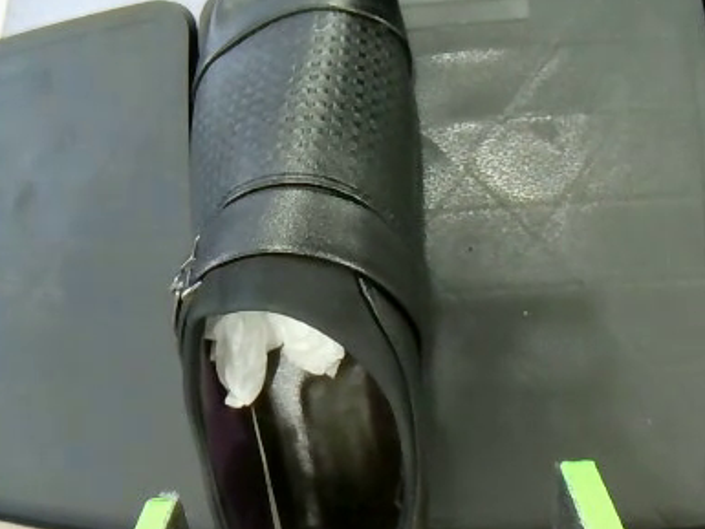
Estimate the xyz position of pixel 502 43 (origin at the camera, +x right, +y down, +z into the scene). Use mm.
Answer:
(60, -90, 254)

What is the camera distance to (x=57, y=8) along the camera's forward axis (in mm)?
1654

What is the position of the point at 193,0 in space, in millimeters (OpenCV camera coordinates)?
(-396, -662, 1545)

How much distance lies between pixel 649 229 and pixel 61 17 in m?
1.81

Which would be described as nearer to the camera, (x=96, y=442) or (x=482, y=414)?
(x=482, y=414)

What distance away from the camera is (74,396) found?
29.6cm

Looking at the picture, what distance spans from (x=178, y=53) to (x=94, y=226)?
0.09 meters

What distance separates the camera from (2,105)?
0.29m

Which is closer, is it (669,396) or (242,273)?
(242,273)

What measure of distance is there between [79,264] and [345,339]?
0.571 feet

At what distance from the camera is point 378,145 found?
20.7cm

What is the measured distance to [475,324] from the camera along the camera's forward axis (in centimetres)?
26.1

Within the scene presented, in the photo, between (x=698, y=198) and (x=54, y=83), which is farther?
(x=54, y=83)

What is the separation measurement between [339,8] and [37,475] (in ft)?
0.87

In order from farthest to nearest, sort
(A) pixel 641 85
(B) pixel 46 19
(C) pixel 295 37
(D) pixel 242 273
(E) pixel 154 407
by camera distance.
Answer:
(B) pixel 46 19 → (E) pixel 154 407 → (A) pixel 641 85 → (C) pixel 295 37 → (D) pixel 242 273

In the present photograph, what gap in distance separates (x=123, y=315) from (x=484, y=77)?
0.19 meters

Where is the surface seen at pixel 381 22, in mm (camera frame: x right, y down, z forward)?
(10, -86, 225)

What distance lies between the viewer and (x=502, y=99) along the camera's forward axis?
25.5 cm

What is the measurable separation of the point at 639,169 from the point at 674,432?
108 millimetres

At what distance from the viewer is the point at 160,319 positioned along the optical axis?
0.930 ft

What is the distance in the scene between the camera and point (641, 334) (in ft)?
0.81

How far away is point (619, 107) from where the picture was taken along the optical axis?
24.5 centimetres

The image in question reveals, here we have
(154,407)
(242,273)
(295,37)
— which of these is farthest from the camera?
(154,407)
